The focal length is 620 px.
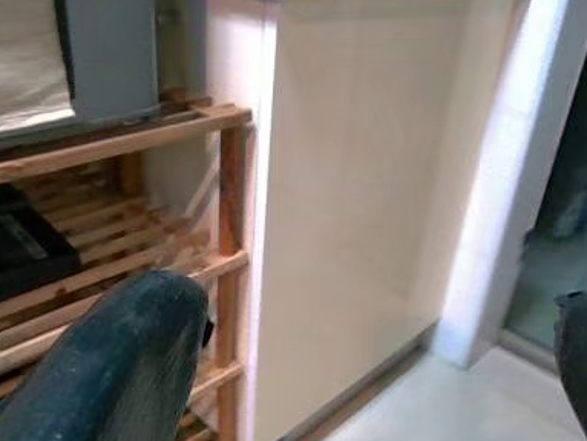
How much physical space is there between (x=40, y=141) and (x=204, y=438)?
539mm

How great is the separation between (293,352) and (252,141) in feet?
1.12

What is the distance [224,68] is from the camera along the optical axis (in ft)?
2.29

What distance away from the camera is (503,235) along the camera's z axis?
1099 millimetres

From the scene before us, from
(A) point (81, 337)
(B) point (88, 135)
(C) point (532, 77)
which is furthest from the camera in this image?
(C) point (532, 77)

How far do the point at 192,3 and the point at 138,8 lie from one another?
14.3cm

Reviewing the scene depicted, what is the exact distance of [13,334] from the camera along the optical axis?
614 mm

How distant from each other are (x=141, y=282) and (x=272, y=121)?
60.1cm

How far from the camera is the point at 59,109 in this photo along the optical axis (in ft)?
1.75

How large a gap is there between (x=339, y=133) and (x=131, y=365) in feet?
2.36

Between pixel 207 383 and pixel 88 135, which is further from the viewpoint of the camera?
pixel 207 383

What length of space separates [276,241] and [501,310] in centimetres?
68.8

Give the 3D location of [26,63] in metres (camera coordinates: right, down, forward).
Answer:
(-0.210, -0.124, 0.505)

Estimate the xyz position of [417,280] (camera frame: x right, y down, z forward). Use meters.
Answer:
(0.221, 0.108, 1.087)

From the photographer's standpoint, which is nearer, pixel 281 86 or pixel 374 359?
pixel 281 86

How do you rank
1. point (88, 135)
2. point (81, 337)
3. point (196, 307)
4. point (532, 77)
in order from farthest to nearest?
1. point (532, 77)
2. point (88, 135)
3. point (196, 307)
4. point (81, 337)

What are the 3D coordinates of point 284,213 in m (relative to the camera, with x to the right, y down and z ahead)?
(-0.011, -0.008, 0.758)

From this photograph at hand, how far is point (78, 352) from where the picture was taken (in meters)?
0.07

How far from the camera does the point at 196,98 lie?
716 millimetres

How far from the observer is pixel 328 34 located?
27.00 inches

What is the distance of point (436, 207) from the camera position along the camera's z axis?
103.2cm

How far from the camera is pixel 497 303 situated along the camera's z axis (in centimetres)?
122.0

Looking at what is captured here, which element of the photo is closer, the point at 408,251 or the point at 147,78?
the point at 147,78
